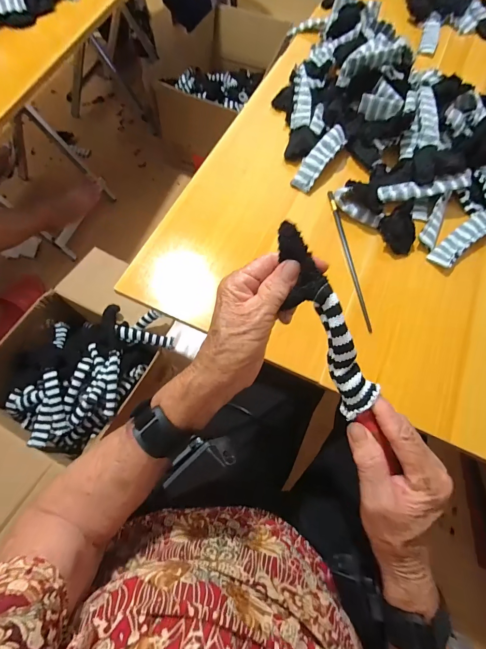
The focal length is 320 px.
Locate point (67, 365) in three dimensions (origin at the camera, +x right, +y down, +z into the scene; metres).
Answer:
(-0.345, 0.080, 0.628)

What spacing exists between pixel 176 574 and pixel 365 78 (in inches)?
28.64

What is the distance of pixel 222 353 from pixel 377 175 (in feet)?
1.44

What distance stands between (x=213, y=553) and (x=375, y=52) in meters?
0.72

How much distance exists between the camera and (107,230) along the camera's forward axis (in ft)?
3.52

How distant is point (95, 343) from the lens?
64.3cm

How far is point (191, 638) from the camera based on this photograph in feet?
0.69

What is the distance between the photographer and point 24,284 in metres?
1.01

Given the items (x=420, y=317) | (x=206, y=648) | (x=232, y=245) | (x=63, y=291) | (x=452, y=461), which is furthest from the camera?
(x=452, y=461)

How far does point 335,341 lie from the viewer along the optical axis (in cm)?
25.5

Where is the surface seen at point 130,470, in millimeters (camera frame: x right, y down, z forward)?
(-97, 126, 275)

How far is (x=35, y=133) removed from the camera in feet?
4.05

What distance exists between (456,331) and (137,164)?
1.25 metres

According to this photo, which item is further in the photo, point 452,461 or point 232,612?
point 452,461

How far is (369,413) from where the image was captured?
0.27 metres

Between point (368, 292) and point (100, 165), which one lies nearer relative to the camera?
point (368, 292)

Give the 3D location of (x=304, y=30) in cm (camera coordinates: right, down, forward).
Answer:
(13.2, -62.9, 68.3)

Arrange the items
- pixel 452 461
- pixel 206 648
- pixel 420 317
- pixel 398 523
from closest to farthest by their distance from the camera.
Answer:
pixel 206 648, pixel 398 523, pixel 420 317, pixel 452 461

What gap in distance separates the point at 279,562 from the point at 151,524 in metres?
0.14

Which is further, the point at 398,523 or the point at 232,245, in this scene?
the point at 232,245

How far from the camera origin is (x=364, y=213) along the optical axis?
1.573 feet

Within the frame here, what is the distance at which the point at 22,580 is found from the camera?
21.0 cm

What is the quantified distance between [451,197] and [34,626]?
2.201ft
